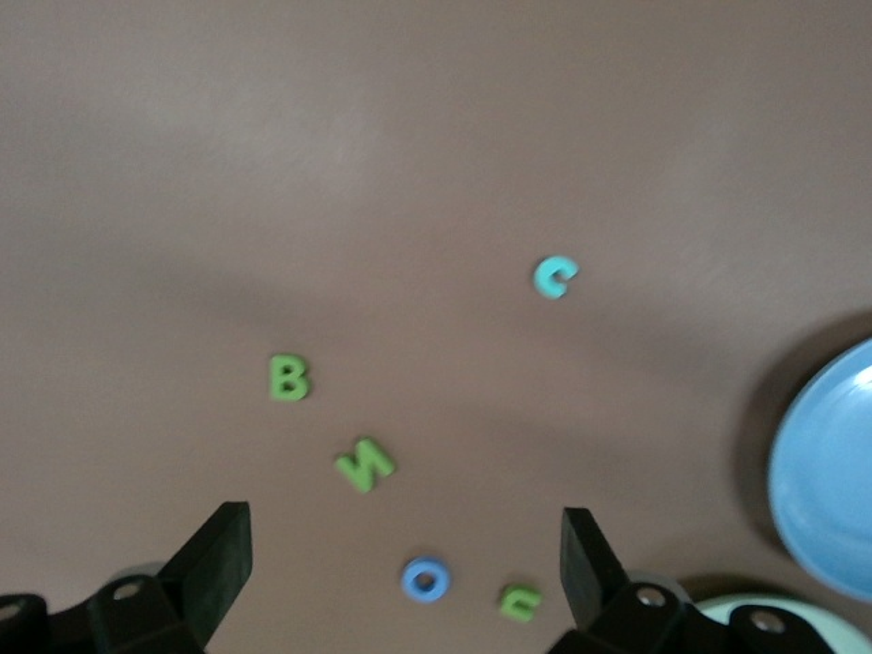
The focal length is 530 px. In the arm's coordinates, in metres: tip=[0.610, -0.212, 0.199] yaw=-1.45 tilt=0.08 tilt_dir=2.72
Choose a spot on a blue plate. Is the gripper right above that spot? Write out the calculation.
Blue plate: pixel (822, 453)
Where the gripper would land: (437, 376)
Error right in the picture ≈ 0.263 m
Error up in the picture ≈ -0.057 m
Picture right, in the arm's axes = (cos(yaw), sin(yaw)) = (cos(-1.45), sin(-1.45)) = (0.121, -0.993)
Picture up, in the arm's axes = (-sin(yaw), cos(yaw)) = (0.993, 0.121)
Move = error right × picture right + error up × picture up = 0.263 × (0.121, -0.993) + (-0.057) × (0.993, 0.121) = (-0.025, -0.268) m
Goal = tip + move = (0.610, -0.212) + (-0.025, -0.268) = (0.585, -0.480) m
Length of the move = √((-0.025)² + (-0.268)²) = 0.269 m
Lined up (within 0.02 m)? 0.269 ≥ 0.02, so no
